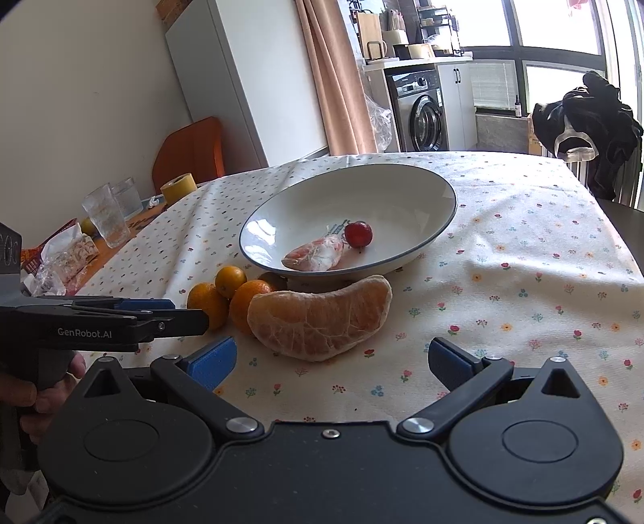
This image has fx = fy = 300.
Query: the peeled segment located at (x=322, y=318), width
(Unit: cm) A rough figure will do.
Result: 4 centimetres
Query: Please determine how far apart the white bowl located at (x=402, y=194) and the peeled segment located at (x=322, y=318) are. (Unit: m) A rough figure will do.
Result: 0.18 metres
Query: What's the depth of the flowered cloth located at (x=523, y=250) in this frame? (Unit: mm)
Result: 216 millimetres
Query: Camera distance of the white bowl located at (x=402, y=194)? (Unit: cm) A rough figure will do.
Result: 31 centimetres
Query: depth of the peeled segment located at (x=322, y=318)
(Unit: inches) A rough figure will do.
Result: 7 inches
